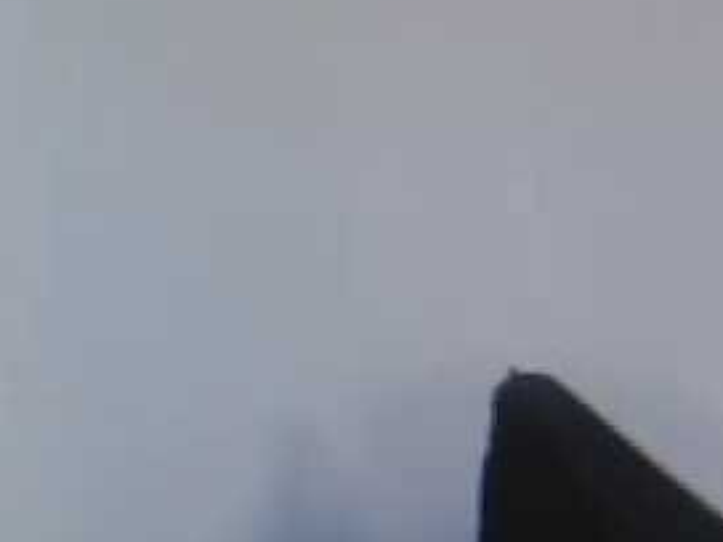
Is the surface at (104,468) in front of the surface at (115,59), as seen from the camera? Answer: Yep.
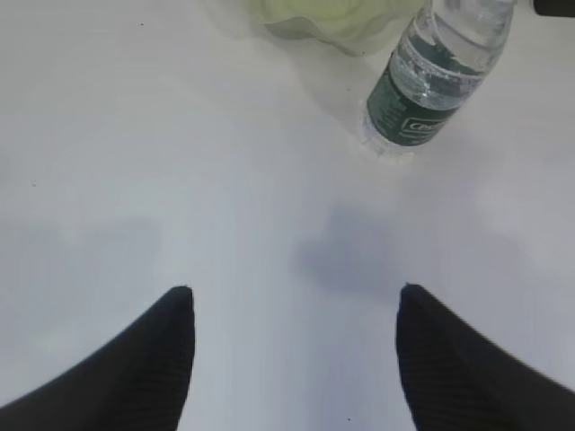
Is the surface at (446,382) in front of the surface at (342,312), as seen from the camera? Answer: Yep.
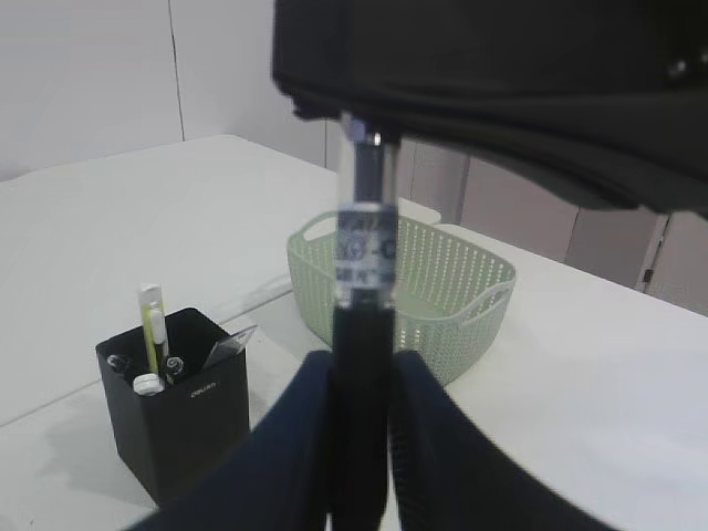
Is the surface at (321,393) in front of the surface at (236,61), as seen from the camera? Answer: Yep.
